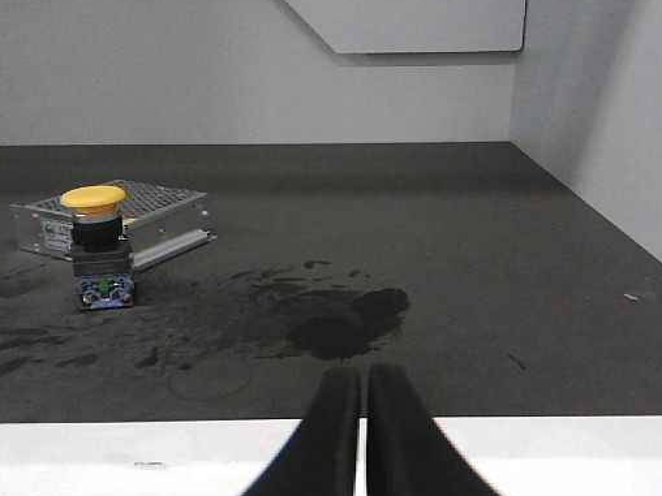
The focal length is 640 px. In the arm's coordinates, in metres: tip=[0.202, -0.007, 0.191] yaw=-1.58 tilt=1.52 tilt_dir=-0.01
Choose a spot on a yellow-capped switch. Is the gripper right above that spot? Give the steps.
Yellow-capped switch: pixel (97, 241)
Spot straight below the gripper: below the picture
Error right in the picture ≈ -0.168 m
Error up in the picture ≈ 0.283 m
Picture right, in the arm's axes = (cos(yaw), sin(yaw)) = (cos(-1.58), sin(-1.58)) = (-0.009, -1.000)
Picture up, in the arm's axes = (-sin(yaw), cos(yaw)) = (1.000, -0.009)
Move = error right × picture right + error up × picture up = -0.168 × (-0.009, -1.000) + 0.283 × (1.000, -0.009) = (0.285, 0.165) m
Goal = tip + move = (0.202, -0.007) + (0.285, 0.165) = (0.487, 0.158) m
Distance to move = √(0.285² + 0.165²) = 0.329 m
Lined up (within 0.02 m)? 0.329 ≥ 0.02, so no
